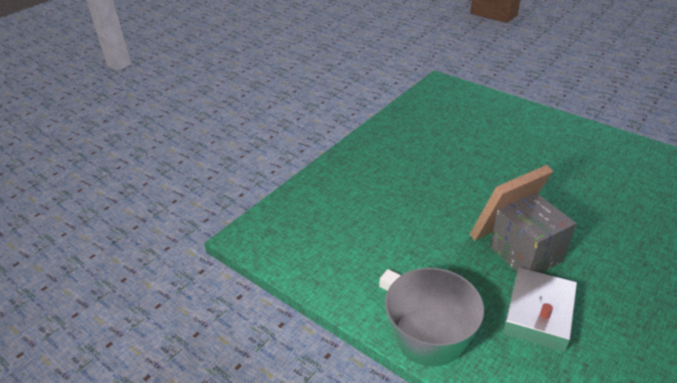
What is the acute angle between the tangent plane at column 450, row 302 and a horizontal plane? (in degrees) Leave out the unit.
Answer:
76
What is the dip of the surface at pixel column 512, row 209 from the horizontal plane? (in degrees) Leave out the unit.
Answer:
0
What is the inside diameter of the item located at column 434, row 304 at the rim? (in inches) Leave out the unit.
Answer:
5.4
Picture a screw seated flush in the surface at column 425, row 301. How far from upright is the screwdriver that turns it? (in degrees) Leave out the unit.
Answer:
76
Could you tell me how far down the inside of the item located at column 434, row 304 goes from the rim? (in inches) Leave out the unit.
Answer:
2.9
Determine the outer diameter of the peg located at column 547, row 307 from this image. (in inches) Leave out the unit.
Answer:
0.6
